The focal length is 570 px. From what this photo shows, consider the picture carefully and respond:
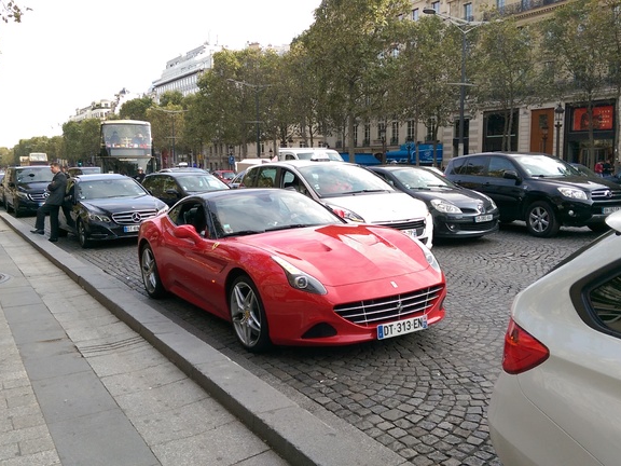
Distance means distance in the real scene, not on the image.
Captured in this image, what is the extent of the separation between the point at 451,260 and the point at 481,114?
142 ft

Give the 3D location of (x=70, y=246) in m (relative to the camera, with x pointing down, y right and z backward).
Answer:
(0.29, -5.20, -12.40)

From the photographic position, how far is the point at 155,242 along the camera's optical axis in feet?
22.3

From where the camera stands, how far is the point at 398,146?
58.7 meters

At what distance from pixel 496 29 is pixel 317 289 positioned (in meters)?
33.0

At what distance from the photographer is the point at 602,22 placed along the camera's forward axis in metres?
27.6

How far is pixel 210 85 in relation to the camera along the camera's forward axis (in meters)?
56.7

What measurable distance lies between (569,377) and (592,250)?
50 cm

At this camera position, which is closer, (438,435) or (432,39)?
(438,435)

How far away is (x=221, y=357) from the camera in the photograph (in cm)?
448

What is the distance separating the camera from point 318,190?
9336 mm

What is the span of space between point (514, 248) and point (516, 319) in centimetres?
786

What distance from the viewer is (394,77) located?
33982mm

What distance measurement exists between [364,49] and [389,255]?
3006 centimetres

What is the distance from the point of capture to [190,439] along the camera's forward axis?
3.44 meters

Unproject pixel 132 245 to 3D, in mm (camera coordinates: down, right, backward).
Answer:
(260, -3744, -11991)

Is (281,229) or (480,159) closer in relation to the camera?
(281,229)

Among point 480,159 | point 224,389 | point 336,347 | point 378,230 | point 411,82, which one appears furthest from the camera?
point 411,82

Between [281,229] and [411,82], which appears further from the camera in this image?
[411,82]

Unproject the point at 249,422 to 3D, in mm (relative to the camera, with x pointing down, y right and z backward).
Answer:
(1174, -378, -3542)

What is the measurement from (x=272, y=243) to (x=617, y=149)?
31.1 metres

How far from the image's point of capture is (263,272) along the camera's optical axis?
4517 millimetres

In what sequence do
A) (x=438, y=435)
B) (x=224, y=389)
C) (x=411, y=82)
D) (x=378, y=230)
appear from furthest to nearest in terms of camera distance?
(x=411, y=82) > (x=378, y=230) > (x=224, y=389) > (x=438, y=435)
